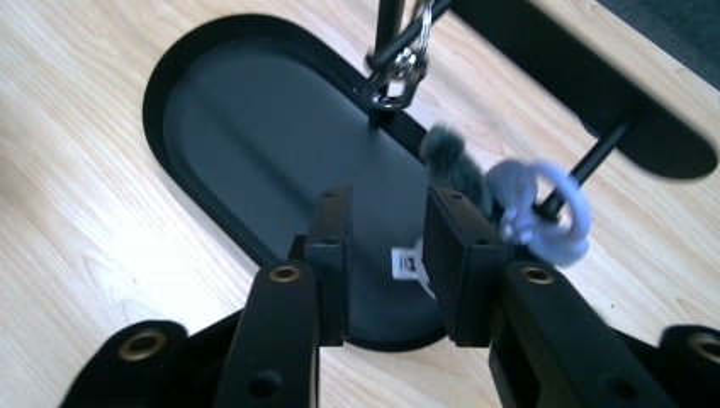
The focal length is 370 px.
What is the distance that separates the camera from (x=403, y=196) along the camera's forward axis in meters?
0.292

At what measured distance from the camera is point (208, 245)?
283 mm

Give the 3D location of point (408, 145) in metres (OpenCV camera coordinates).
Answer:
(0.039, -0.047, 0.298)

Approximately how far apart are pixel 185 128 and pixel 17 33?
17.2 centimetres

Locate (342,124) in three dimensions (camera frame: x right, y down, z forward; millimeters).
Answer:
(-14, -64, 302)

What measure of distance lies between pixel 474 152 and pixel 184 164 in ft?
0.772

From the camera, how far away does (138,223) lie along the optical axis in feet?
0.935

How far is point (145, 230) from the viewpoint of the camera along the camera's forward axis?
0.284m

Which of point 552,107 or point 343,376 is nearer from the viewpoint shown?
point 343,376

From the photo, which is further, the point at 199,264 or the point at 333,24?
the point at 333,24

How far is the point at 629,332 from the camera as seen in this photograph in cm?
27.9

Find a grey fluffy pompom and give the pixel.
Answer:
[452, 160]

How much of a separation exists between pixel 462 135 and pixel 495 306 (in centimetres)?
24.8

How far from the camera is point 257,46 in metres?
0.313

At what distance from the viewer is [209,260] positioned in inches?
11.05

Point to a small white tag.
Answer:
(408, 262)

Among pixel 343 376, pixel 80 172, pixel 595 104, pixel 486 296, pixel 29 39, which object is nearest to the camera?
pixel 486 296

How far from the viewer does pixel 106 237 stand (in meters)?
0.282

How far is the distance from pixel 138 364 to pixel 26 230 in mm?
320
